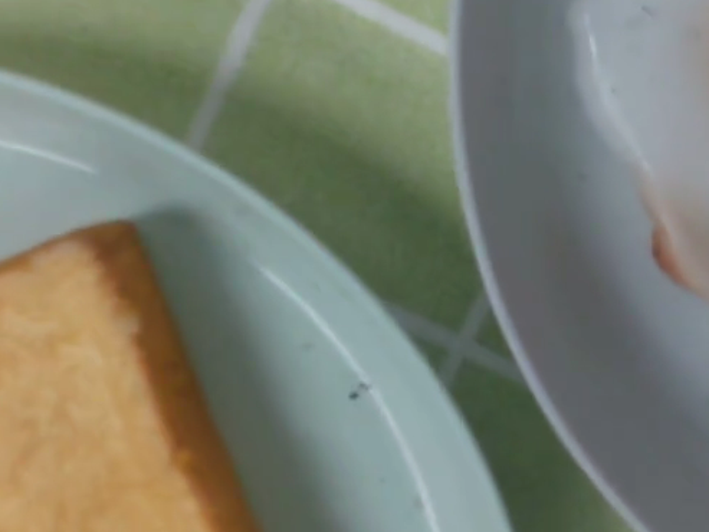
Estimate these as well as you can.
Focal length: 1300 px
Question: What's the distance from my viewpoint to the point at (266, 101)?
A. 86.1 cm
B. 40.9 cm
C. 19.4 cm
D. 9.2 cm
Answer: C.

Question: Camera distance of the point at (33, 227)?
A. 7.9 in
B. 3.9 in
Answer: A.

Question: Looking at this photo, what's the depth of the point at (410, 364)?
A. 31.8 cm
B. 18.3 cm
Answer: B.

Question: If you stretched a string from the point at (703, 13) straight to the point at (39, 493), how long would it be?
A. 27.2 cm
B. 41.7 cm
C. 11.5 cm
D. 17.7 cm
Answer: C.

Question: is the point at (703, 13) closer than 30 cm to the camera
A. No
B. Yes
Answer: B.

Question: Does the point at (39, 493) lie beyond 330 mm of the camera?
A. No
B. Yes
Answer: A.

